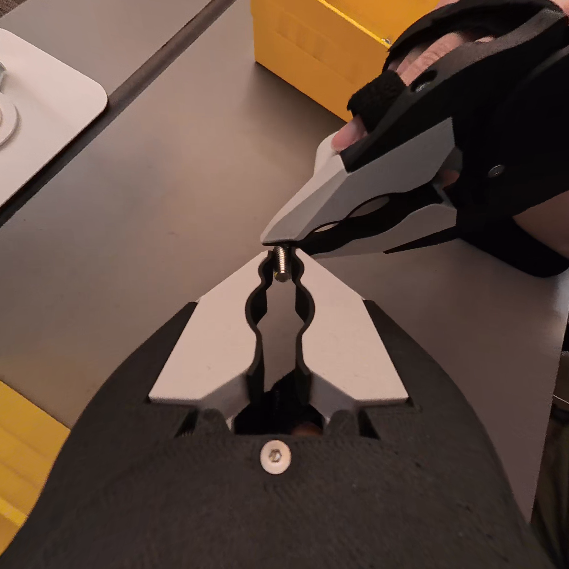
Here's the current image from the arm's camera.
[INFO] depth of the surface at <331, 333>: 3 inches.
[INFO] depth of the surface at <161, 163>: 11 inches.
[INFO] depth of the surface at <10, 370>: 9 inches.
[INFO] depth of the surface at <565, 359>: 15 inches.
